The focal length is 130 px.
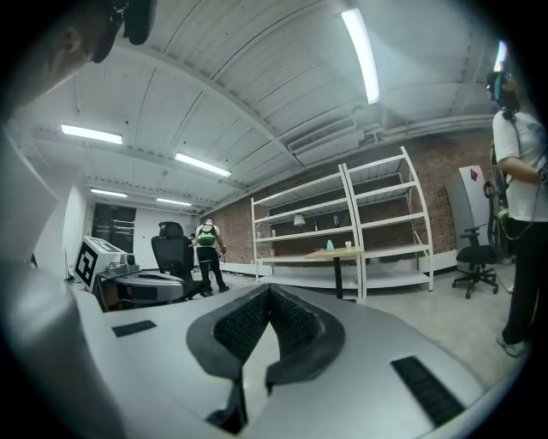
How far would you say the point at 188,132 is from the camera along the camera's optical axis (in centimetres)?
179.4

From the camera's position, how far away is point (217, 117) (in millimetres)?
1657

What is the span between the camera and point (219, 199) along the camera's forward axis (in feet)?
16.59

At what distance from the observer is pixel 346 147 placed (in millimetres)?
2108

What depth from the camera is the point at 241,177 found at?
362.0cm

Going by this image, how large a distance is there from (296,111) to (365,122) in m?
1.35

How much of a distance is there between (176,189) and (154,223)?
2279mm

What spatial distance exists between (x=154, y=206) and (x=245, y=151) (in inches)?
188.45

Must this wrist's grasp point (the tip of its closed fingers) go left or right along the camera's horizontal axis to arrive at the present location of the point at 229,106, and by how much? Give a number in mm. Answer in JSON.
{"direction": "left", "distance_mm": 550}

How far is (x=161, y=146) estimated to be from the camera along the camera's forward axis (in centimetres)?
190.2

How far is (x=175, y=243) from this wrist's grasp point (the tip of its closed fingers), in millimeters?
1415

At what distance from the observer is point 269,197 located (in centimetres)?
262.7

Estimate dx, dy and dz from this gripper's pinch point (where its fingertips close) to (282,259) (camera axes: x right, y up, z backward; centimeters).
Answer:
(21.7, -66.1, -220.3)

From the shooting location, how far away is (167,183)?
3.28 metres

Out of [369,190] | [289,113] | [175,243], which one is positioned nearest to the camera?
[175,243]

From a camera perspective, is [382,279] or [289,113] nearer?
[382,279]

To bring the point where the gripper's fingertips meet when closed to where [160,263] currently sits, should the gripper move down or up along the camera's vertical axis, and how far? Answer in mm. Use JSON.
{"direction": "down", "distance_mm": 412}

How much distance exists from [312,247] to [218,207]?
3917 mm

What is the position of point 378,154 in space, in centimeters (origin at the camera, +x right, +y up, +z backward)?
(210.8, 127.8, -193.0)

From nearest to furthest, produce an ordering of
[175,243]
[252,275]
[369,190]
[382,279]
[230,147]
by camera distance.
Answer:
[175,243], [382,279], [369,190], [230,147], [252,275]

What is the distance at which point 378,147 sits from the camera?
76.16 inches

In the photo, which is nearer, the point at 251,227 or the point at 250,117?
the point at 250,117

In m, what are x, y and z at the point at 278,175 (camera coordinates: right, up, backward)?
(0.209, 1.168, -3.255)

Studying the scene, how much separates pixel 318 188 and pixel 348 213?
2.429ft

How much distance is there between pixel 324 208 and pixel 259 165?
6.328ft

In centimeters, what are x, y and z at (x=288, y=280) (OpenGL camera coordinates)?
(34.5, -113.7, -229.7)
